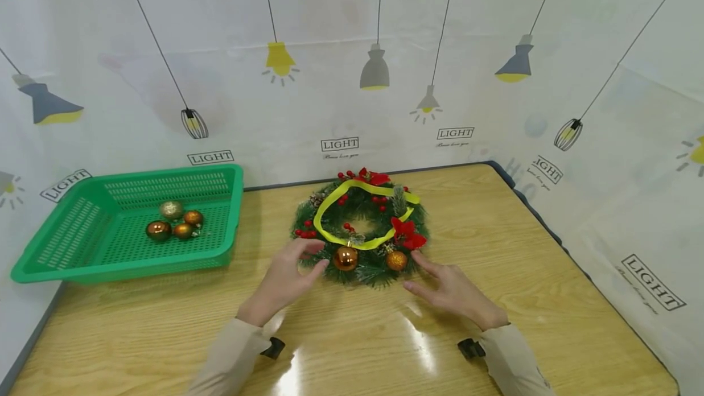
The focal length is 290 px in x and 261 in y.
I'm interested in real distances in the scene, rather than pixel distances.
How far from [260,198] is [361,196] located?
25.4 centimetres

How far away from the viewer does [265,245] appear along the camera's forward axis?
0.606 metres

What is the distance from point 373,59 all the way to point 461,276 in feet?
1.561

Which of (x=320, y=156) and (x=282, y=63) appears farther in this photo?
(x=320, y=156)

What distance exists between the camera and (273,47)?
0.513 meters

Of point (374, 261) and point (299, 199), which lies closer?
point (374, 261)

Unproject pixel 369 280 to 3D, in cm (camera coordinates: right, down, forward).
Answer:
(3.3, 17.5, 54.1)

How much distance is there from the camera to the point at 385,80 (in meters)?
0.603

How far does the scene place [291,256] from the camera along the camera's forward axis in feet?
1.395

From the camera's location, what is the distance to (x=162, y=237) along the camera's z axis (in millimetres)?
602

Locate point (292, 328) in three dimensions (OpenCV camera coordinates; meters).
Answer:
(-0.102, 0.246, 0.482)

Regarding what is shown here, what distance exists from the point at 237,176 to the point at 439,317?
0.507 m

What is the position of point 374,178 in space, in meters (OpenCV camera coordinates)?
(0.052, -0.048, 0.644)

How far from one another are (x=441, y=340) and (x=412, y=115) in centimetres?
51.6

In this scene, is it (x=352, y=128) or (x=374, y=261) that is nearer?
(x=374, y=261)

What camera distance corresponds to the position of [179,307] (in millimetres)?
515

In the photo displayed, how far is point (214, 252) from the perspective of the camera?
1.649 feet

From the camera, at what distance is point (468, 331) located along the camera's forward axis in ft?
1.595

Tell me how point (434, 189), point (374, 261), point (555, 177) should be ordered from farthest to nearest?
point (434, 189) > point (555, 177) > point (374, 261)

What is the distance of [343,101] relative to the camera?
615mm

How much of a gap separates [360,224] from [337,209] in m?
0.070

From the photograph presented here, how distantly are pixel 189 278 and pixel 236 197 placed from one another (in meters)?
0.197

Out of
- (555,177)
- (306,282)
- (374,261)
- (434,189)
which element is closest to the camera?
(306,282)
